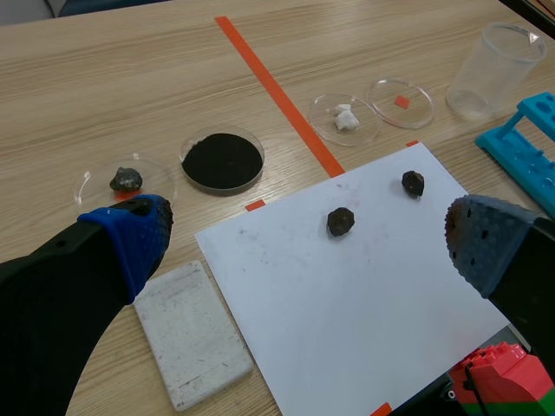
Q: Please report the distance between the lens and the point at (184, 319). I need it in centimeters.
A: 26.8 cm.
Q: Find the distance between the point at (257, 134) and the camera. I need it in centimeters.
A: 39.7 cm.
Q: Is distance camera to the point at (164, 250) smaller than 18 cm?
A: Yes.
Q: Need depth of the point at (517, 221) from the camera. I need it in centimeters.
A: 7.9 cm.
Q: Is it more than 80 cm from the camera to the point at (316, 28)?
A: No.
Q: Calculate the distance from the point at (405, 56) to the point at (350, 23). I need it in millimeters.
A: 106 mm.
